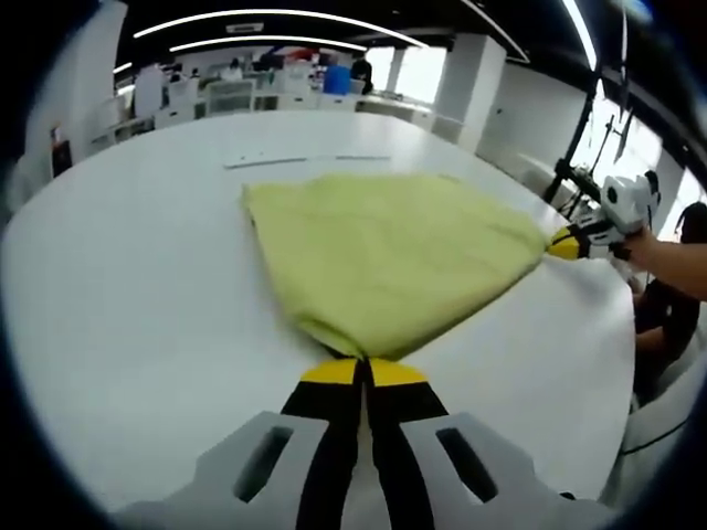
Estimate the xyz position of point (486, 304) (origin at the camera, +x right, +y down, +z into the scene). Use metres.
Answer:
(0.104, 0.037, 0.175)

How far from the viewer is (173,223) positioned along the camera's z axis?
0.590ft

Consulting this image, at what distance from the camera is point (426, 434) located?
0.05 metres

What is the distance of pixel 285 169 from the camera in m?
0.30

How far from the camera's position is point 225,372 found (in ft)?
0.34

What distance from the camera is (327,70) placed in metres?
1.93

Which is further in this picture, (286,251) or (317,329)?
(286,251)

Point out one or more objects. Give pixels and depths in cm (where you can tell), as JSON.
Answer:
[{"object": "stand", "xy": [570, 149]}, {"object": "yellow-green garment", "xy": [387, 248], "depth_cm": 18.3}, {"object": "round white table", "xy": [120, 320]}]

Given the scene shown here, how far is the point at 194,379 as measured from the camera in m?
0.09

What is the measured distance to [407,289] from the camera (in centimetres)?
15.5

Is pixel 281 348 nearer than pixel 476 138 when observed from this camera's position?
Yes

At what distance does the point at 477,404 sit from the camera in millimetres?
111

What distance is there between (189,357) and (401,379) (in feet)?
0.39

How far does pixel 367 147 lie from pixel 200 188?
1.096 feet

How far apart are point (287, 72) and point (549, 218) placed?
227.3 cm

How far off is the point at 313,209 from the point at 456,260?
13.6cm

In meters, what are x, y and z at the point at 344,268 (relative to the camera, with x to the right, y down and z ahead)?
(-0.013, 0.006, 0.159)

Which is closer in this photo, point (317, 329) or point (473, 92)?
point (317, 329)
